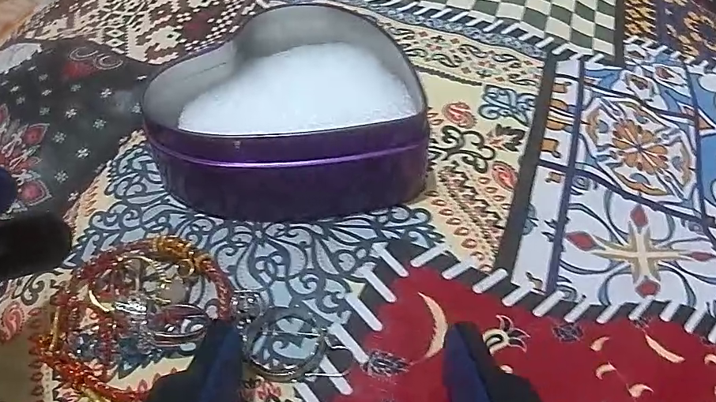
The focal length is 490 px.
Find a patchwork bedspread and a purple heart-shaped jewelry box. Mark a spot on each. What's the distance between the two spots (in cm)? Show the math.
Patchwork bedspread: pixel (639, 209), depth ≈ 16.9 cm
Purple heart-shaped jewelry box: pixel (271, 178), depth ≈ 15.0 cm
Offset across the image ≈ 14.2 cm
Depth offset = 16.9 − 15.0 = 1.9 cm
Distance = √(offset across the image² + depth offset²) = √(14.2² + 1.9²) = 14.3 cm
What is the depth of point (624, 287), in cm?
13.6
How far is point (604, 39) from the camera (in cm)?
24.3
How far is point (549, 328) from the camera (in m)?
0.13
